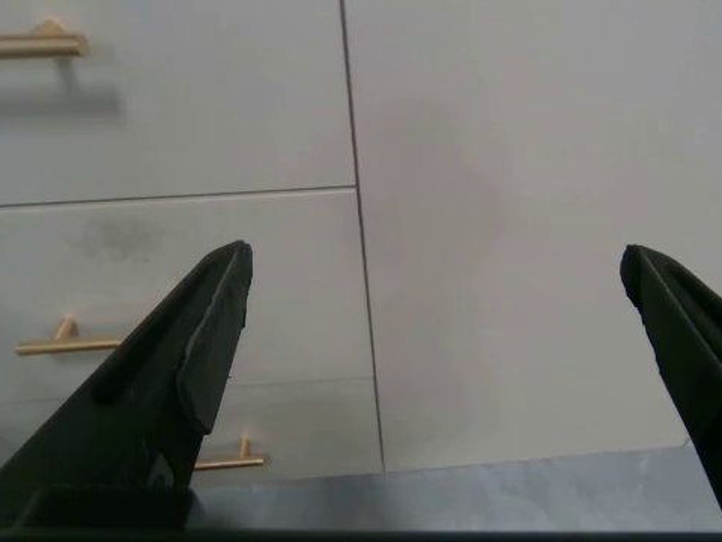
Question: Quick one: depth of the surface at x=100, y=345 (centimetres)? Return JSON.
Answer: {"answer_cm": 45.3}

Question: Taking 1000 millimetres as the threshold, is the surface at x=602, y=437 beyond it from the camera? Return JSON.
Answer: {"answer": false}

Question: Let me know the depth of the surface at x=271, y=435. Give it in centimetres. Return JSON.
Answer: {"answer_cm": 64.8}

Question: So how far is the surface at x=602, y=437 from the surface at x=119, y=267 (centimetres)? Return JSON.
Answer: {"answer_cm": 70.0}

